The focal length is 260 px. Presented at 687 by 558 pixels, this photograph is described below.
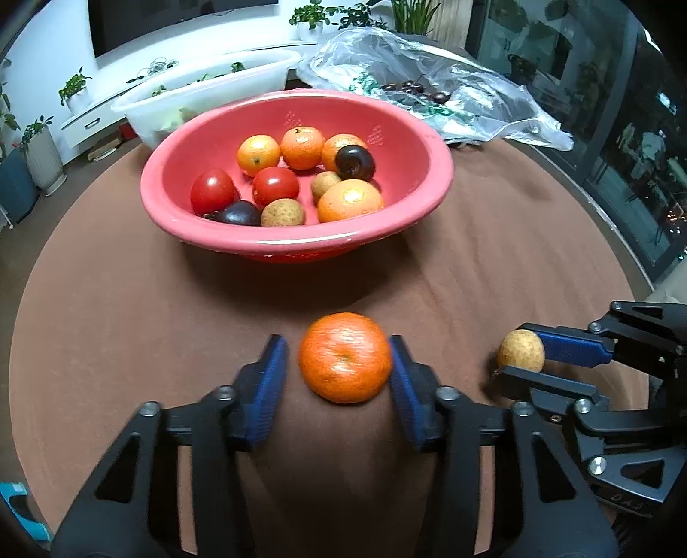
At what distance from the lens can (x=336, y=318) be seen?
0.122m

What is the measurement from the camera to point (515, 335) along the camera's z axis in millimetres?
122

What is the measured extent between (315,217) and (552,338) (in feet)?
0.607

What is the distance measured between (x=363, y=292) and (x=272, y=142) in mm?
152

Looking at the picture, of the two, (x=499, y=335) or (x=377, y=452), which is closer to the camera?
(x=377, y=452)

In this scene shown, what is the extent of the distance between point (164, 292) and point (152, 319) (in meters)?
0.022

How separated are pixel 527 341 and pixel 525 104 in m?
0.301

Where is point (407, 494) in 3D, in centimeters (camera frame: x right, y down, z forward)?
(3.6, 11.0, 9.6)

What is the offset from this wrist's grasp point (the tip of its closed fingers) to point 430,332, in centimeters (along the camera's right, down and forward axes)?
(5.7, -0.1, 1.9)

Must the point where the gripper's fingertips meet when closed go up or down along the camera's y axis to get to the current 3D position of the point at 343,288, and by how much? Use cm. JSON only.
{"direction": "up", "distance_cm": 2.7}

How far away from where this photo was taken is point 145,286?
0.158 metres

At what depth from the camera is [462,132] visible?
230mm

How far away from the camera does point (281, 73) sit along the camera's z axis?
0.741 feet

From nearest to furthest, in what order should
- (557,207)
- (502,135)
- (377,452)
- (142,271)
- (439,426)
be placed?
(439,426) < (377,452) < (142,271) < (502,135) < (557,207)

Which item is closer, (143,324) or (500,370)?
(500,370)

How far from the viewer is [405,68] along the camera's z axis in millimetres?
308

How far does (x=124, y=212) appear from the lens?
0.206 metres

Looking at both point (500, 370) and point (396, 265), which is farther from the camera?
point (396, 265)

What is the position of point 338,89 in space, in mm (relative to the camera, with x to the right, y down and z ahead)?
(4, -202, 235)

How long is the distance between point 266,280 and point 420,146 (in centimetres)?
14.6

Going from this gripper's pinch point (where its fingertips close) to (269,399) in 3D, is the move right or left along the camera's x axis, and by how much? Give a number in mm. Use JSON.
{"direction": "left", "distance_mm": 25}

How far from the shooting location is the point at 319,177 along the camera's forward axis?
0.191 metres

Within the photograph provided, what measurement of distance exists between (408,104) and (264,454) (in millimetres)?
320

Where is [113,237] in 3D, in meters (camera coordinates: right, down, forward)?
(-0.213, -0.037, 0.186)

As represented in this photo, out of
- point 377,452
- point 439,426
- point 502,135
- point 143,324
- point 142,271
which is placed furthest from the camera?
point 502,135

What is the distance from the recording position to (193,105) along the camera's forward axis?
19.0 centimetres

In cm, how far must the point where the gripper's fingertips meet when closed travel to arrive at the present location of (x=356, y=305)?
3.5
